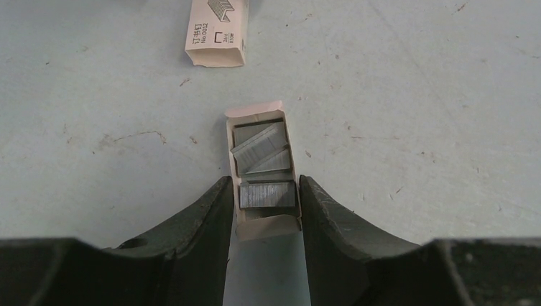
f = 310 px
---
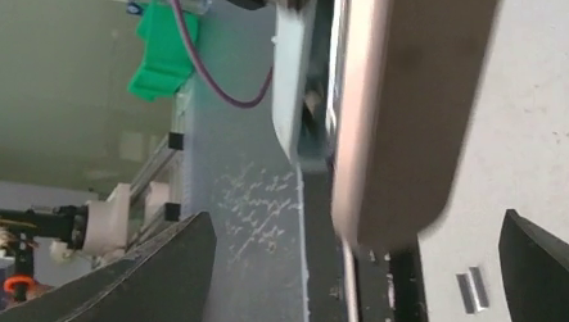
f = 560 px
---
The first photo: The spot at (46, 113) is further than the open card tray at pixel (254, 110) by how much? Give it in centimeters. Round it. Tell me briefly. 3cm more distance.
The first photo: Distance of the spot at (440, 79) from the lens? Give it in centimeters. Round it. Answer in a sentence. The spot at (440, 79) sits about 16cm away.
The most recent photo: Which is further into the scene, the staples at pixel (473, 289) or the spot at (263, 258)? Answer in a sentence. The spot at (263, 258) is farther.
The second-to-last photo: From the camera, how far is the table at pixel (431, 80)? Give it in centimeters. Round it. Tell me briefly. Roughly 16cm from the viewpoint.
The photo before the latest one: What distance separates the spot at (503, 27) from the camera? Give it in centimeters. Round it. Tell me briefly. Roughly 17cm.
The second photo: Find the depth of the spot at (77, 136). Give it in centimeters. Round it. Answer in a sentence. That's 196cm.
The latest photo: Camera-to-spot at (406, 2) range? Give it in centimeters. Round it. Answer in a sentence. I'd say 8cm.
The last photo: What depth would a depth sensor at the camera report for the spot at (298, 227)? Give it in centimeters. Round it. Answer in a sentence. I'd say 54cm.
